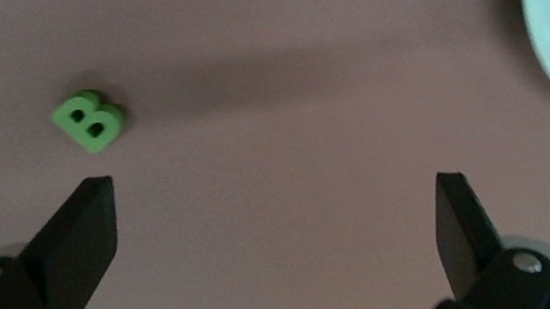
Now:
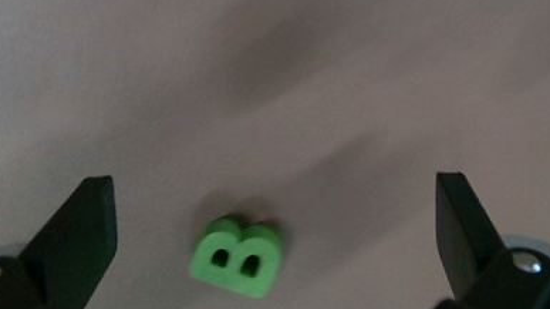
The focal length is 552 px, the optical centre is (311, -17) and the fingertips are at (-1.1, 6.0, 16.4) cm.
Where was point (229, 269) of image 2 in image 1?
[80, 126]
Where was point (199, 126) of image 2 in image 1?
[102, 22]
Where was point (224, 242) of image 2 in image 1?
[84, 106]
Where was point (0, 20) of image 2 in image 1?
out of view
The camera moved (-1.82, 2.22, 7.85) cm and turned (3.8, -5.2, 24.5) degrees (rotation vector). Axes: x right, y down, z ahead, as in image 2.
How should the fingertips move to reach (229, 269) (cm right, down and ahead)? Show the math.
In image 1: (80, 126)
Lens distortion: small
With the camera's turn undone = (80, 126) rotated by (-3.8, 5.2, -24.5) degrees = (217, 233)
Shift in y = 233 - 269 = -36 px
Pixels from centre = 233 - (-17) = 250 px
Depth = (focal length * move down - pixels from centre * move ahead) / shift = (552 * 2.22 - 250 * 7.85) / (-36) = (1225.44 - 1962.5) / (-36) = -737.06 / (-36) = 20.5 cm
Right of the camera = (x - centre x) * depth / focal length = (229 - 311) * 20.5 / 552 = -3.0 cm
Down from the camera = (y - centre y) * depth / focal length = (269 - (-17)) * 20.5 / 552 = 10.6 cm
Offset = (right, down, depth) - fingertips = (-3.0, 10.6, 20.5) - (-1.1, 6.0, 16.4) = (-1.9, 4.6, 4.1) cm
Would closing now pinch that exact spot? no
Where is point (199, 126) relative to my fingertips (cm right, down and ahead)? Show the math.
In image 1: (102, 22)
Lens distortion: small
With the camera's turn undone = (102, 22) rotated by (-3.8, 5.2, -24.5) degrees = (196, 128)
Shift in x = 196 - 199 = -3 px, too small to triangulate
Depth by eye ≈ 19.8 cm
Right of the camera = (x - centre x) * depth / focal length = (199 - 311) * 19.8 / 552 = -4.0 cm
Down from the camera = (y - centre y) * depth / focal length = (126 - (-17)) * 19.8 / 552 = 5.1 cm
Offset = (right, down, depth) - fingertips = (-4.0, 5.1, 19.8) - (-1.1, 6.0, 16.4) = (-2.9, -0.9, 3.4) cm
Would closing now pinch that exact spot? no
